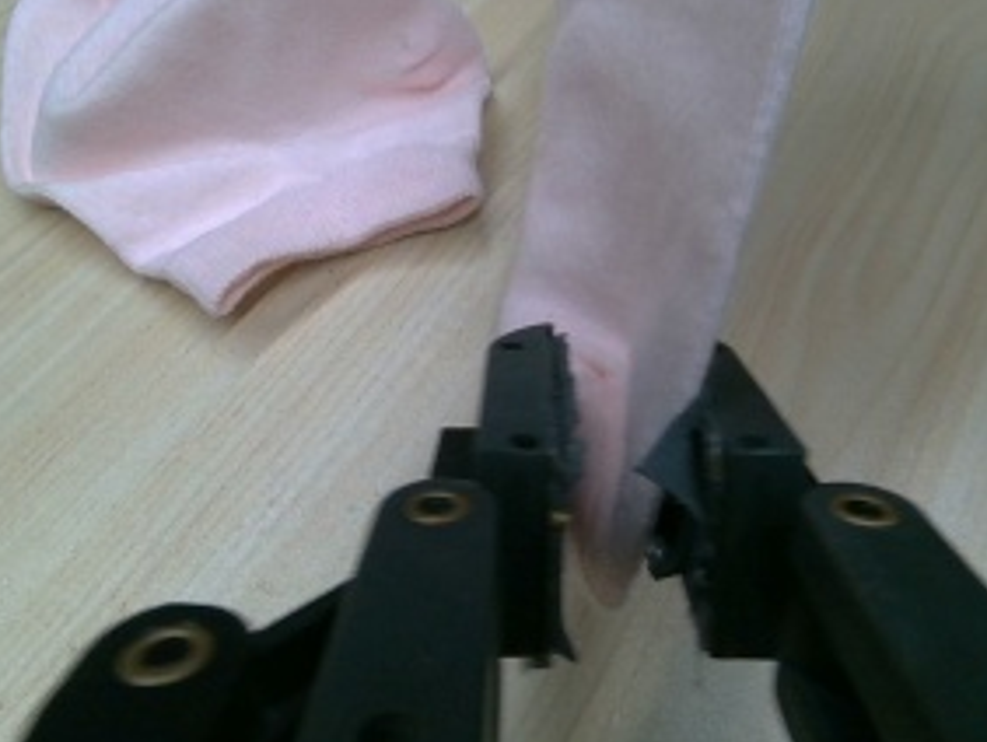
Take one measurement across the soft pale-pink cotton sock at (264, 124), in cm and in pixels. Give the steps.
Physical size ≈ 11.0 cm
Edges: (1, 124), (477, 124)
Size in the image = 477 − 1 = 476 px
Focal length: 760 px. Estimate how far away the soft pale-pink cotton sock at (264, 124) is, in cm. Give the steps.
Depth = focal length × physical size ÷ size in the image = 760 × 11.0 ÷ 476 = 17.6 cm
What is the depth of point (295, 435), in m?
0.14
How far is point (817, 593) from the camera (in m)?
0.07
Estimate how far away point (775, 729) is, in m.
0.11
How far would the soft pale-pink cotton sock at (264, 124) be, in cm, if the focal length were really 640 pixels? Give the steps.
Depth = focal length × physical size ÷ size in the image = 640 × 11.0 ÷ 476 = 14.8 cm
